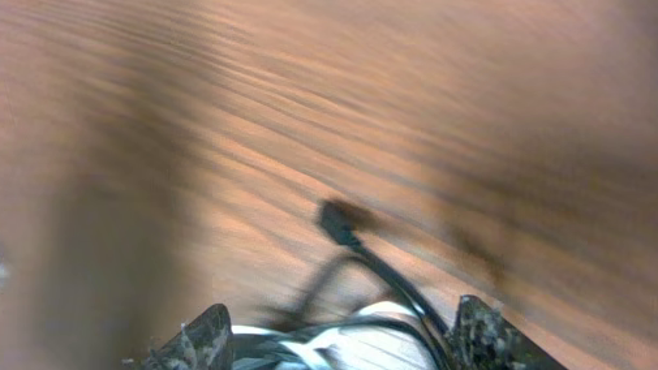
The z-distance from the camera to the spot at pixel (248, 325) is 8.1 in.
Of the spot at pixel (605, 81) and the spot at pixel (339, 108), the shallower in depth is the spot at pixel (605, 81).
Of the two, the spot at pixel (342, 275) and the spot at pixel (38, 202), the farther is the spot at pixel (38, 202).
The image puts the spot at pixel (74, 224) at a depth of 10.1 in.
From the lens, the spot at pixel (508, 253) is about 6.8 in away.
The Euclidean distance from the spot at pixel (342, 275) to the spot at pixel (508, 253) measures 2.9 in.
